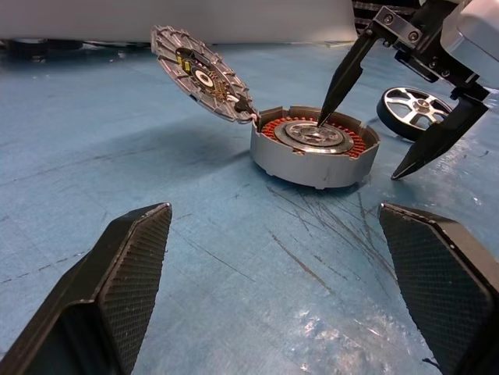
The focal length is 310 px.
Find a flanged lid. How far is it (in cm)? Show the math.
Pixel: (198, 70)
Edges: (152, 33), (255, 117)
Size in the image = √((255 − 152)² + (117 − 33)²) = 133 px
True size ≈ 9.0 cm
Depth = focal length × true size ÷ size in the image = 310 × 9.0 ÷ 133 = 21.0 cm
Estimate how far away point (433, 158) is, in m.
0.224
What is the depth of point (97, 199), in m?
0.184
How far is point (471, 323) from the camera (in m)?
0.060
